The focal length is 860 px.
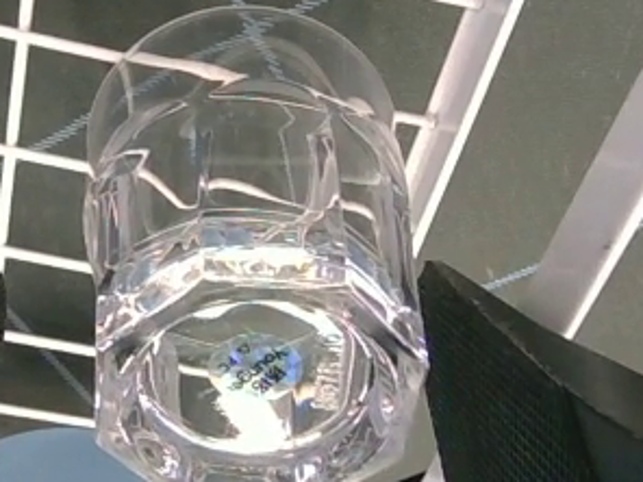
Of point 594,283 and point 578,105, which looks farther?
point 578,105

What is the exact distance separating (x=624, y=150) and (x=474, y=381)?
0.037 meters

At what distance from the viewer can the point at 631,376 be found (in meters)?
0.098

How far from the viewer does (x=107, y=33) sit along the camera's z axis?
20.5 cm

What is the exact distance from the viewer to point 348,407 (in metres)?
0.124

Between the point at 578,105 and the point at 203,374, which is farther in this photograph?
the point at 578,105

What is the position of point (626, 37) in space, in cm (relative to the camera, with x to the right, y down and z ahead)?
(7.7, -5.2, 22.3)

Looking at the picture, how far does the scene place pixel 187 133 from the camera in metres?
0.131

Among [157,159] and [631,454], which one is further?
[157,159]

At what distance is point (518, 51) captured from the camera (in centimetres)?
22.2

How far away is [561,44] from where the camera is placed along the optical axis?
222 millimetres

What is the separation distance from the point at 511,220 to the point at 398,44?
0.067 meters

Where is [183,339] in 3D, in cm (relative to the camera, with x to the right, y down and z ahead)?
(-1.9, 1.3, 11.7)

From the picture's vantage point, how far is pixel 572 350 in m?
0.108

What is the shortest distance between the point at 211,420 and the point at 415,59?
12.7 cm

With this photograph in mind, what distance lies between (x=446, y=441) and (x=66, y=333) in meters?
0.160

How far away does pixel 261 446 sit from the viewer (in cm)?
12.5
